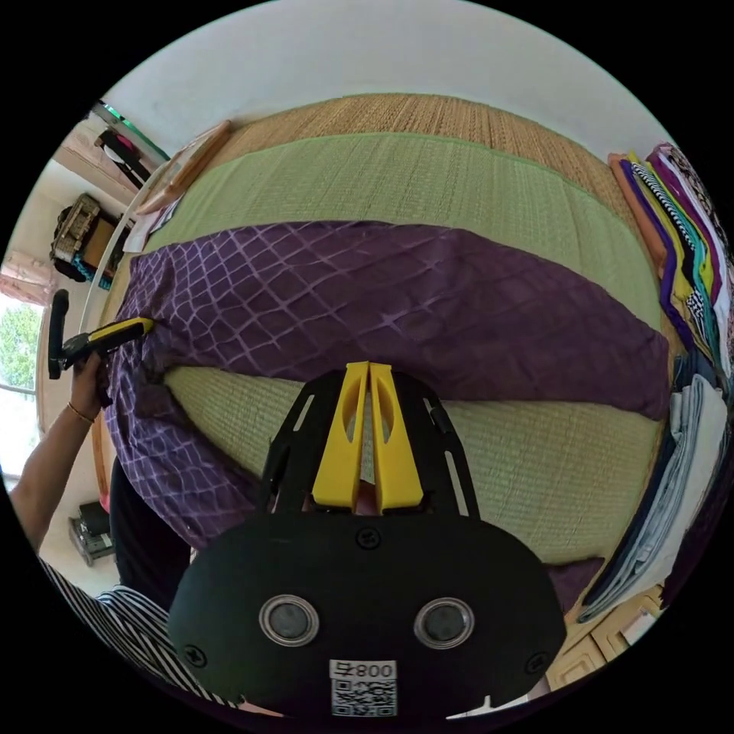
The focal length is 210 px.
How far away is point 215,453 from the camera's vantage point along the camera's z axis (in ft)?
0.679

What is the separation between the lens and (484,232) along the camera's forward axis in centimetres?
18.9

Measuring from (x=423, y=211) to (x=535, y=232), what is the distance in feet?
0.478

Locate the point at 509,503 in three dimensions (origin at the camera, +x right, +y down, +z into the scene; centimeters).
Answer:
(13.5, 12.0, 15.1)

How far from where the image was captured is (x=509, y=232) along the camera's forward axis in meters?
0.184

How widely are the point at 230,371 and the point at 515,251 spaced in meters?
0.348

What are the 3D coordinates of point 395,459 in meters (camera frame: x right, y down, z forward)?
(0.010, 0.029, 0.071)

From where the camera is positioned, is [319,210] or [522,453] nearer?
[522,453]

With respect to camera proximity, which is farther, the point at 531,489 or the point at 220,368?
the point at 220,368

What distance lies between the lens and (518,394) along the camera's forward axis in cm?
16.3

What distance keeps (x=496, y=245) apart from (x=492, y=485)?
0.240 metres

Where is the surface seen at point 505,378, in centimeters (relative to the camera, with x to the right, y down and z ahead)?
(12.2, 0.3, 16.3)

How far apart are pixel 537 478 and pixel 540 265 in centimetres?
21.6

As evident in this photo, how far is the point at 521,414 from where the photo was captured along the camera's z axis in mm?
161

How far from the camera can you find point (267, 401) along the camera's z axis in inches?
8.02

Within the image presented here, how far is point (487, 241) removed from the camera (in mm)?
179

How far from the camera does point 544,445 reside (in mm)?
152

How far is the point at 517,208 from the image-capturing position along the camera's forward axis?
0.606 ft

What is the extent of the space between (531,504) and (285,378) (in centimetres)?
27.5

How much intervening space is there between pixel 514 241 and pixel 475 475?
10.07 inches
